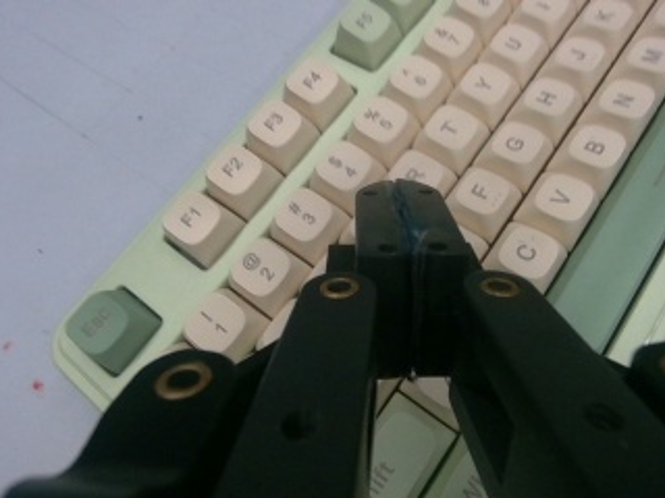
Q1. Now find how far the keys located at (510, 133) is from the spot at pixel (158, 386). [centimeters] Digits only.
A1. 11

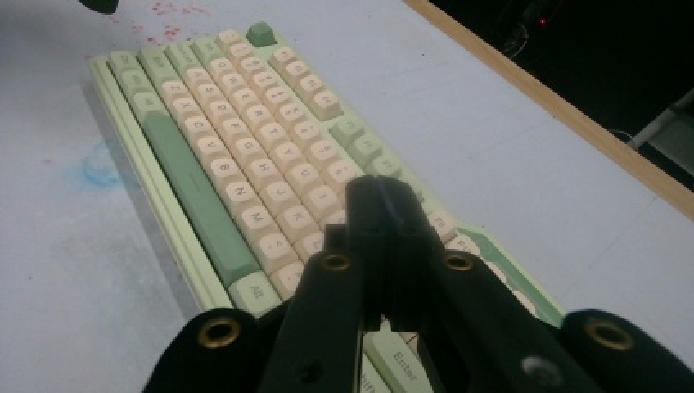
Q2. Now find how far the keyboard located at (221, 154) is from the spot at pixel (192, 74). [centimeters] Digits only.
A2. 7

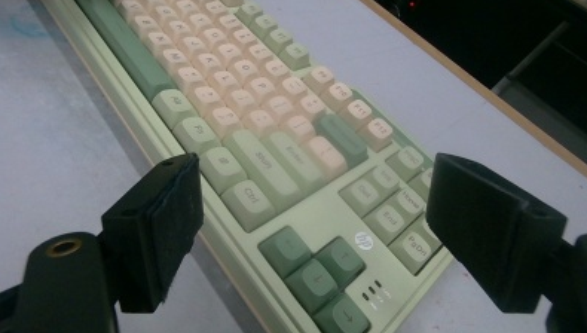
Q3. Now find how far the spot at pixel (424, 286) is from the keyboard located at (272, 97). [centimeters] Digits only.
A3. 14

